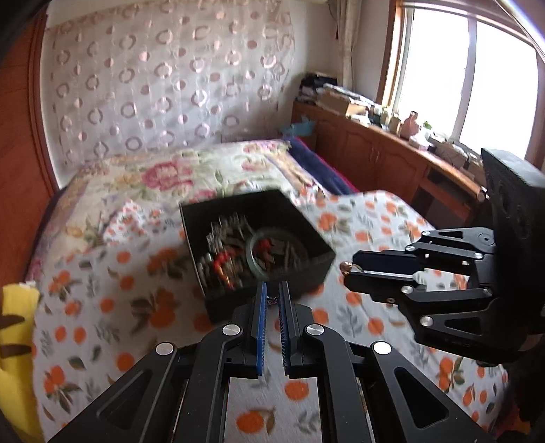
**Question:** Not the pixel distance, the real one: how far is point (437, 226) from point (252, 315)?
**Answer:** 1820 mm

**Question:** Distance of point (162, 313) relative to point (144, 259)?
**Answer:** 82 mm

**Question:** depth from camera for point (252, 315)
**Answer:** 90 mm

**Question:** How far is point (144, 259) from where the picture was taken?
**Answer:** 232 mm

